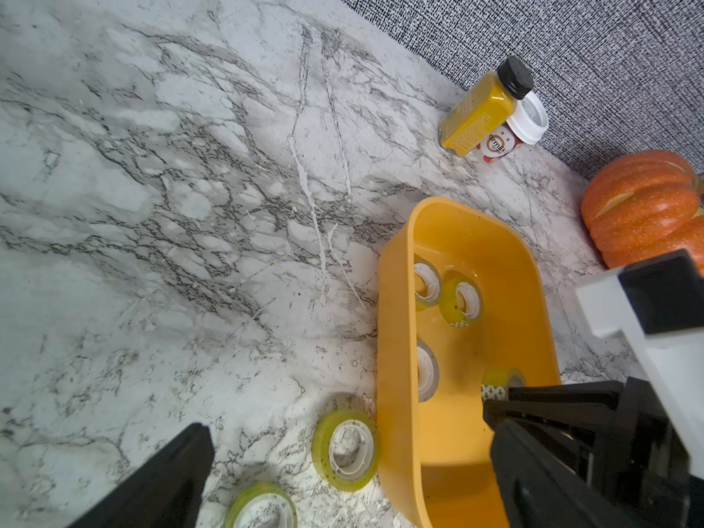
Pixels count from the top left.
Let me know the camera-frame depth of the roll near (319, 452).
19.1 cm.
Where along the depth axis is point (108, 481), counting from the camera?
15.1 cm.
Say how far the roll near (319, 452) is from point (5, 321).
18.7 cm.
